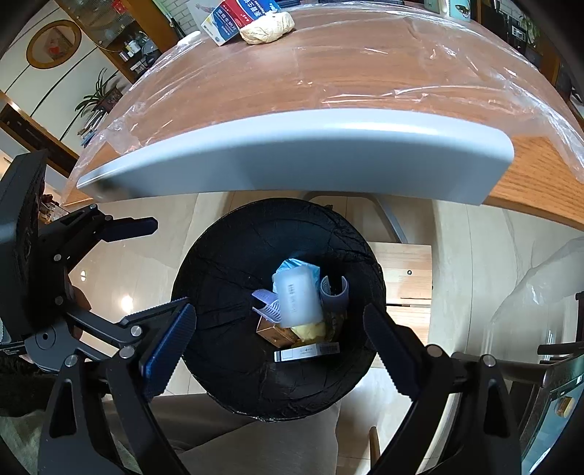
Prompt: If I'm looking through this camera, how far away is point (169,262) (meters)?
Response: 1.120 meters

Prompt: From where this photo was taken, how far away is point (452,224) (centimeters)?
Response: 74.5 centimeters

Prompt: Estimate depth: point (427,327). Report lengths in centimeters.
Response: 33.9 centimeters

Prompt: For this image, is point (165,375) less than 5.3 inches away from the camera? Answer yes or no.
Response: Yes

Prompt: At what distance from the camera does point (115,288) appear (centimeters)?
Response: 121.7 centimeters

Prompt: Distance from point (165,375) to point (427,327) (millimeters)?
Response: 432 millimeters

